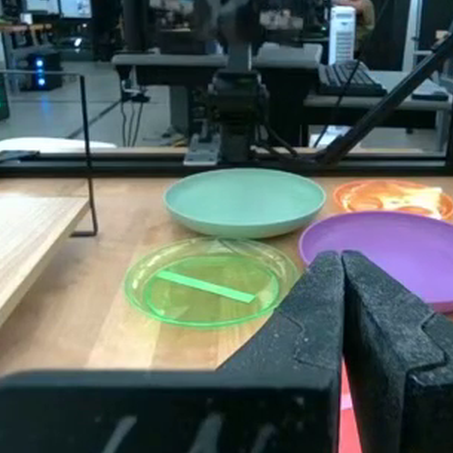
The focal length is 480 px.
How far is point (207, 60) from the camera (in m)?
1.031
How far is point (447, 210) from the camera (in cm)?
62.7
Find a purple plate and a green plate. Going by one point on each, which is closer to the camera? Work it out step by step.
Purple plate: pixel (444, 263), depth ≈ 49.0 cm
Green plate: pixel (242, 202), depth ≈ 62.6 cm
Comparison: 49.0 < 62.6
Closer to the camera: purple plate
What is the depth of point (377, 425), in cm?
7.3
